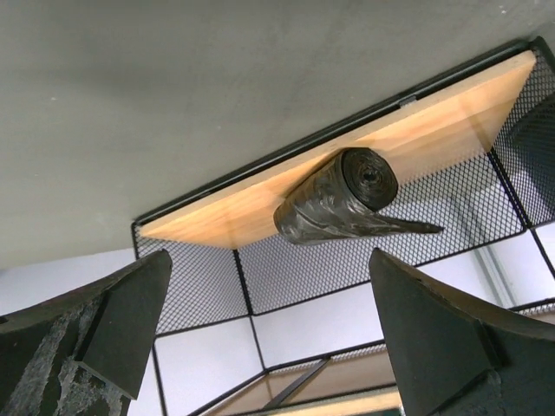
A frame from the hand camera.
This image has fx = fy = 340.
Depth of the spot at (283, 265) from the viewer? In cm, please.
39.1 cm.
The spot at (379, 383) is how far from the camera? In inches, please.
8.0 in.
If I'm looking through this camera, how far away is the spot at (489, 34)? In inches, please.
6.9 in.
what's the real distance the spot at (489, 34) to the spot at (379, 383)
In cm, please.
20.4 cm.
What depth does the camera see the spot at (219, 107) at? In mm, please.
172 mm.
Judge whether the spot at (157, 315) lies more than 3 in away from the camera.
Yep.
